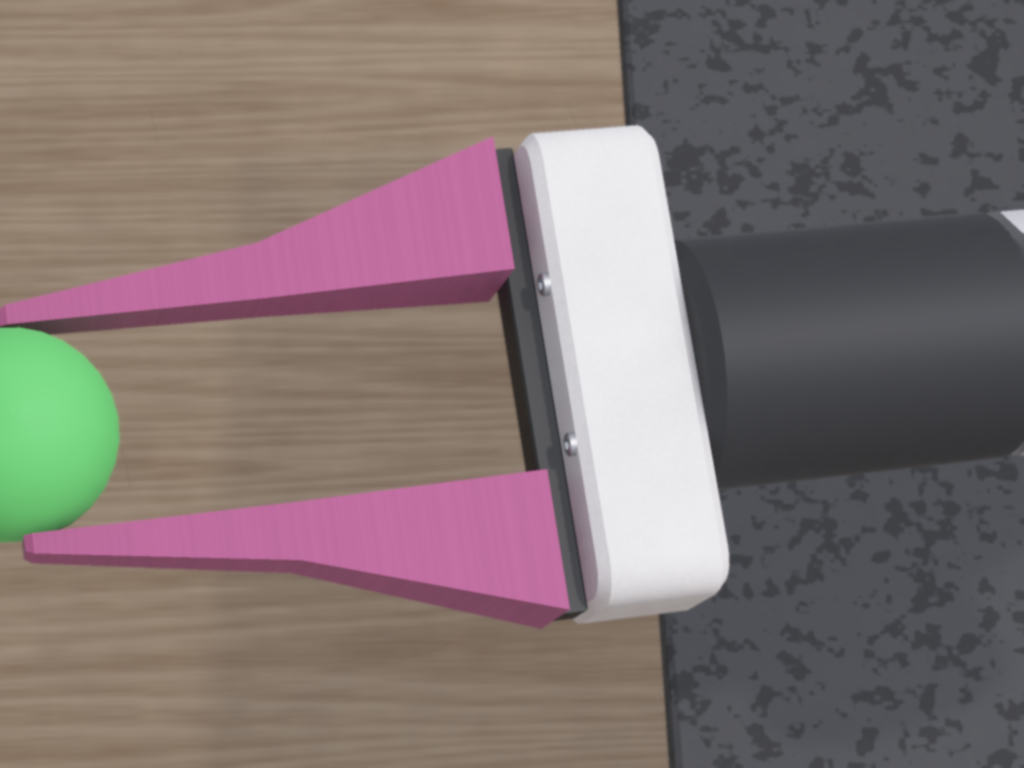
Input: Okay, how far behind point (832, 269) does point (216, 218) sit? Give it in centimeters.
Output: 117.6 centimetres
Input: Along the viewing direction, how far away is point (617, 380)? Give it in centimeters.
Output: 52.6 centimetres
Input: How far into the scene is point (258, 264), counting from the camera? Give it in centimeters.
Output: 52.7 centimetres
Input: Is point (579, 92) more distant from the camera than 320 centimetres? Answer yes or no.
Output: no
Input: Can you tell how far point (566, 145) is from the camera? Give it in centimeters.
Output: 53.7 centimetres
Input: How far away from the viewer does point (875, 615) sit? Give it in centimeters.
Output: 80.5 centimetres
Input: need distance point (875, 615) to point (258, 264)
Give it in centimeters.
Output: 33.7 centimetres
